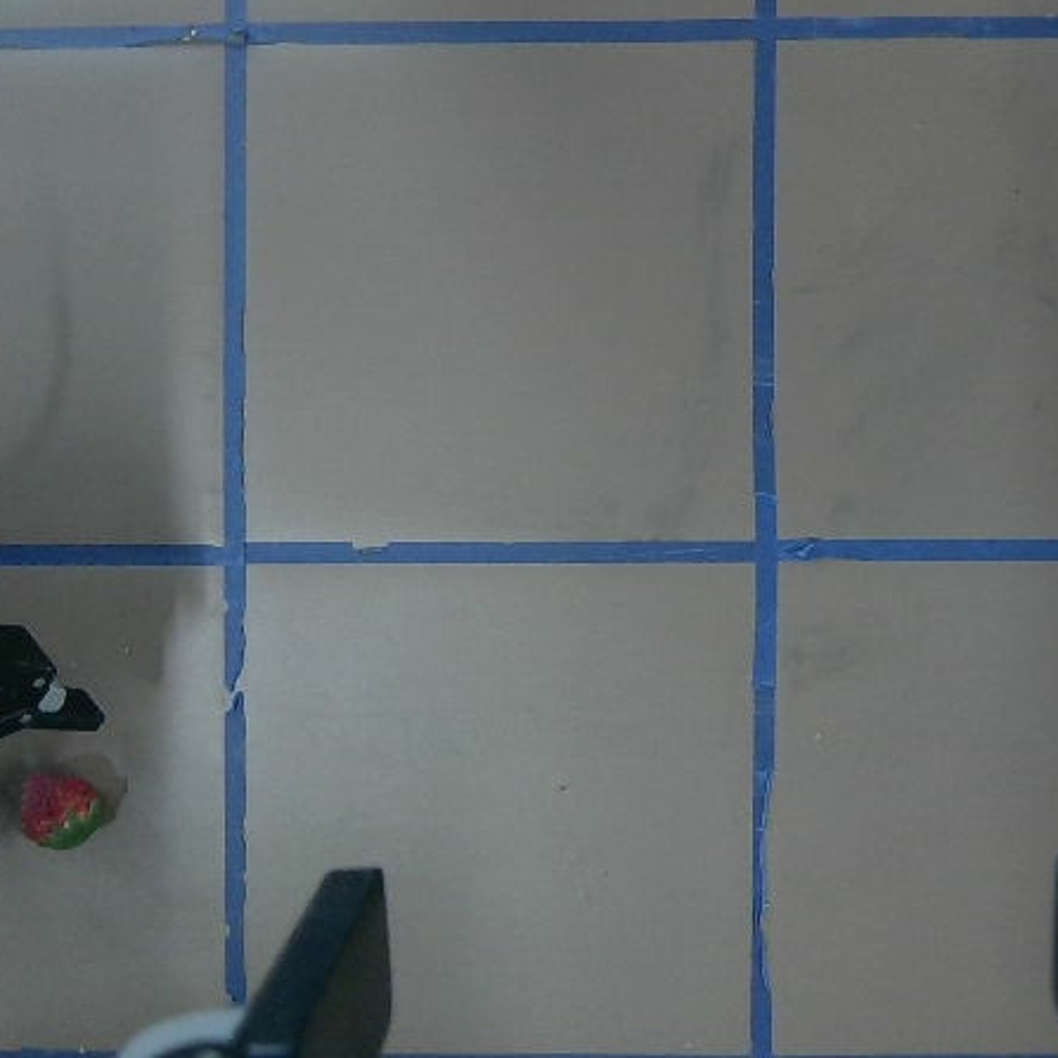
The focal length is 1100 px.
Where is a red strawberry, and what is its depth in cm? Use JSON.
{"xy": [62, 803], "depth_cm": 48.6}
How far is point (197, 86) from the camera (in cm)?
50.0
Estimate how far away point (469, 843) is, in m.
0.505
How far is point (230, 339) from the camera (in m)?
0.502
